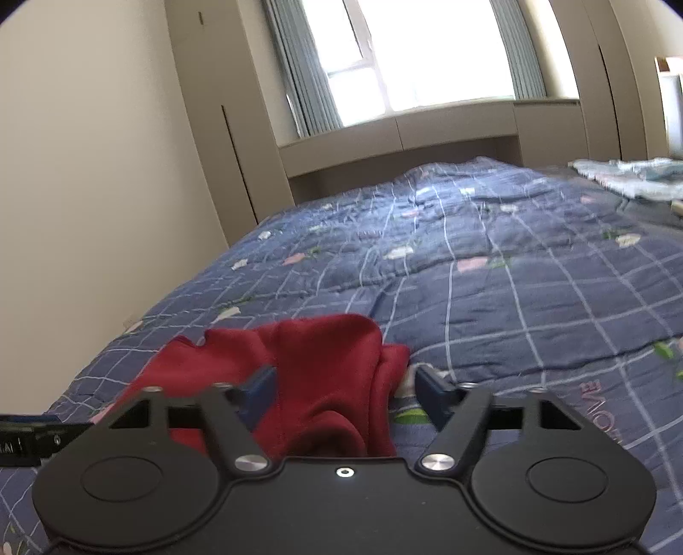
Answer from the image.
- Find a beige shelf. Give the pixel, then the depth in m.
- (401,128), 1.55 metres
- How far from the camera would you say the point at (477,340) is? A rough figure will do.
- 0.25 metres
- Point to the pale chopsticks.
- I can't tell, because I don't see any pale chopsticks.
